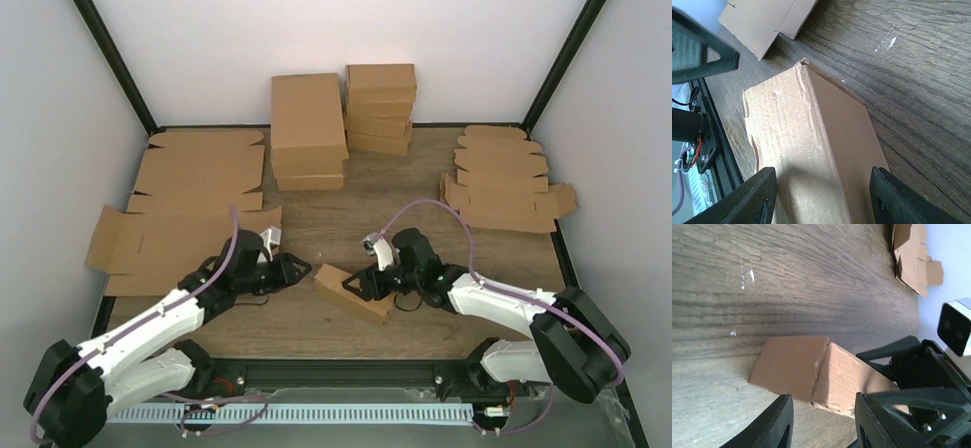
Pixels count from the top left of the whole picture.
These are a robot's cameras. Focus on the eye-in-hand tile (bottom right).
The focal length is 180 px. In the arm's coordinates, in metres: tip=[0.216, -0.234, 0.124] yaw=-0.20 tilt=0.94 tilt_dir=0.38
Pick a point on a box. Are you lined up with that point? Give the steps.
Box: at (826, 373)
Spot straight below the gripper: (731, 377)
Gap right in the picture ≈ 0.031 m
Gap up in the picture ≈ 0.009 m
Picture right, in the arm's axes = (cos(yaw), sin(yaw)) = (cos(-0.20), sin(-0.20)) = (0.980, -0.199)
Picture up, in the arm's axes = (-sin(yaw), cos(yaw)) = (0.199, 0.980)
Move = gap right × picture right + gap up × picture up = 0.031 × (0.980, -0.199) + 0.009 × (0.199, 0.980) = (0.032, 0.003) m
Goal = tip + move = (0.216, -0.234) + (0.032, 0.003) = (0.248, -0.231) m
Distance to move = √(0.032² + 0.003²) = 0.032 m
Lined up (within 0.02 m)? 0.032 ≥ 0.02, so no
